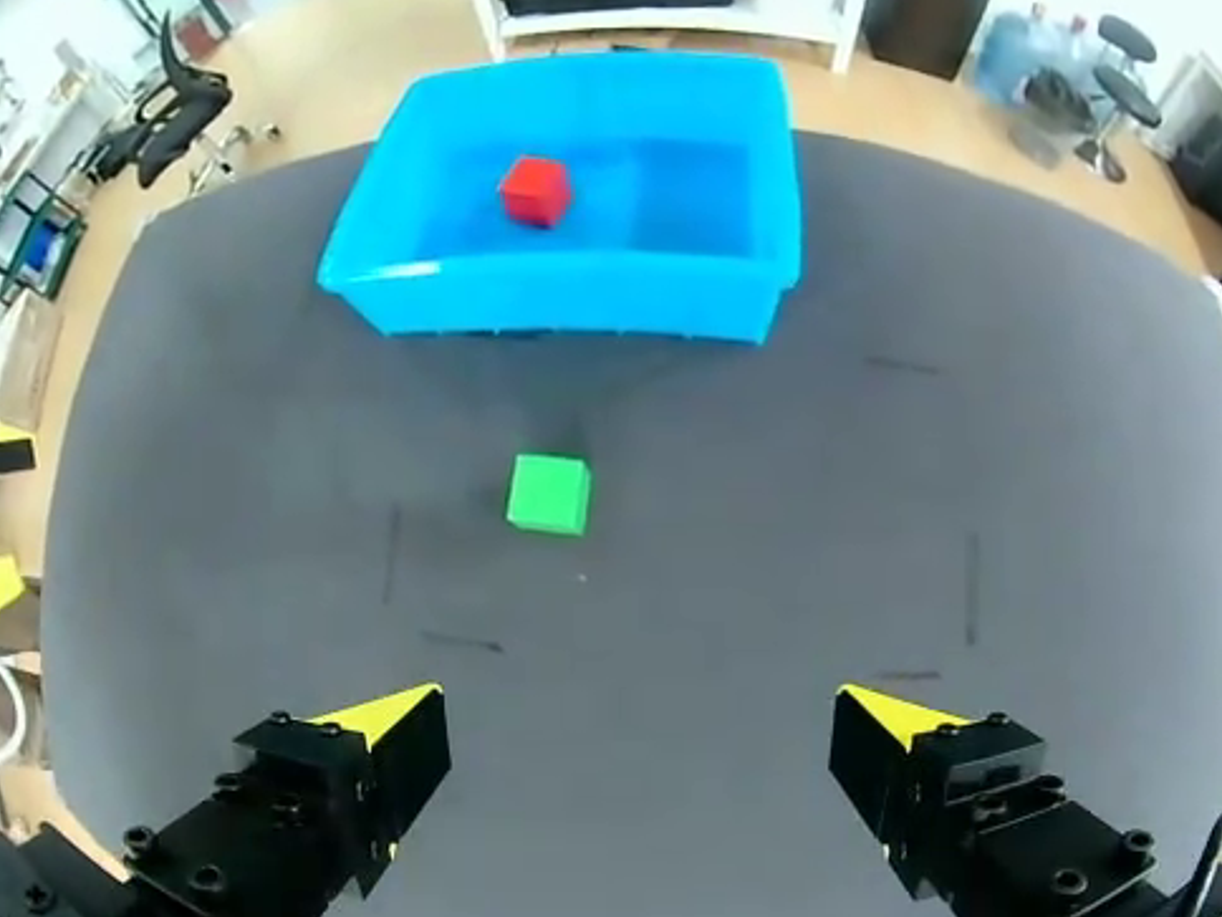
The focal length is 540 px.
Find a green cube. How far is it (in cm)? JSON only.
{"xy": [549, 496], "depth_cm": 22.7}
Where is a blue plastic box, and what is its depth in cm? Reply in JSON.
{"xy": [677, 231], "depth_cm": 27.6}
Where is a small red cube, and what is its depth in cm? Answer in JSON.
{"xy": [539, 193], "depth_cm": 25.1}
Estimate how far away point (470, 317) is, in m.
0.253
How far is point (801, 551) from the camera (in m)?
0.247
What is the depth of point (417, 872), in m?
0.224
